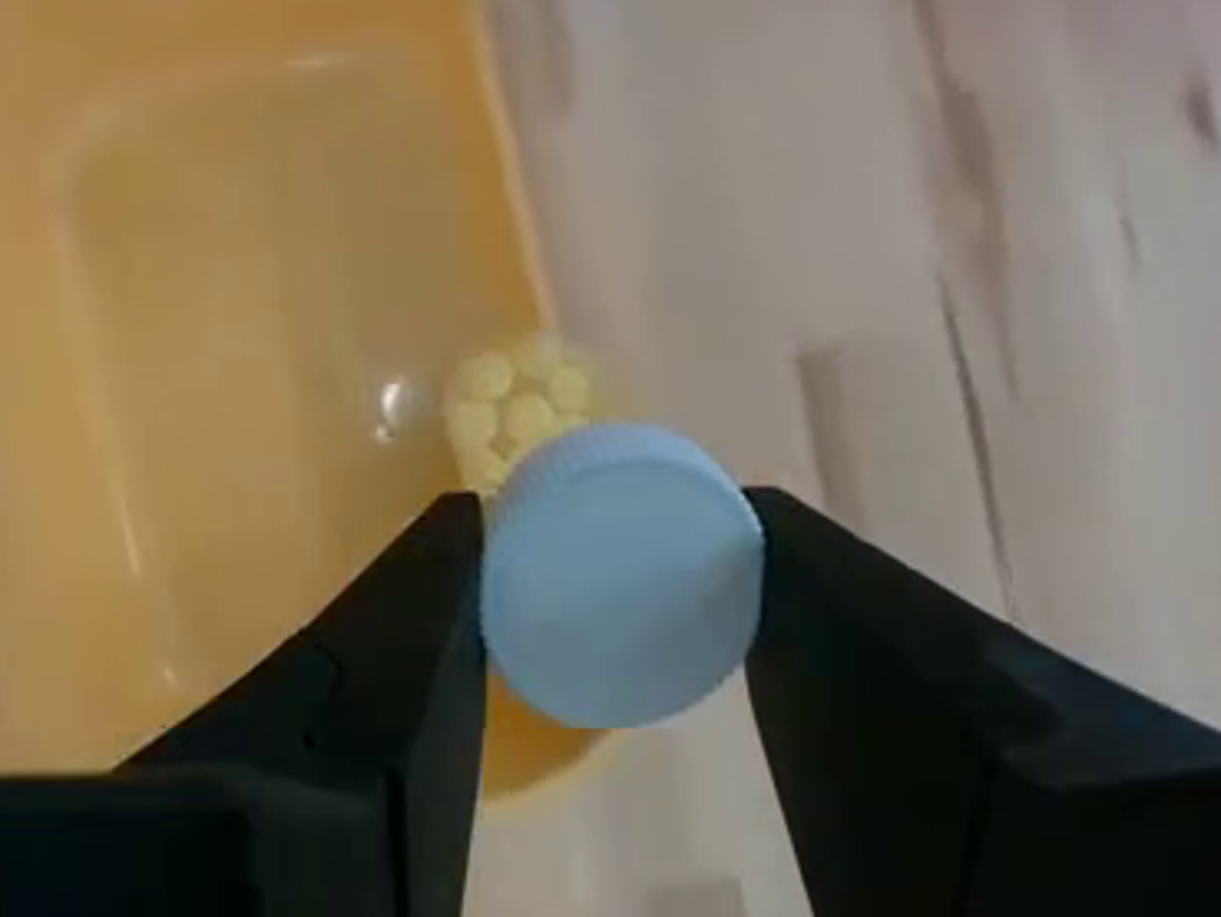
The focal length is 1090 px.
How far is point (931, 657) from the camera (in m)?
0.073
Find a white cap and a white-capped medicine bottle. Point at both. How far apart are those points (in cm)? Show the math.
White cap: at (620, 643), depth ≈ 9.8 cm
White-capped medicine bottle: at (620, 571), depth ≈ 9.6 cm
Gap across the image ≈ 0.7 cm
Depth gap = 9.8 − 9.6 = 0.2 cm
Straight-line distance = √(gap across the image² + depth gap²) = √(0.7² + 0.2²) = 0.7 cm
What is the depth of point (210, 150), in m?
0.298
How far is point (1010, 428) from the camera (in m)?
0.297
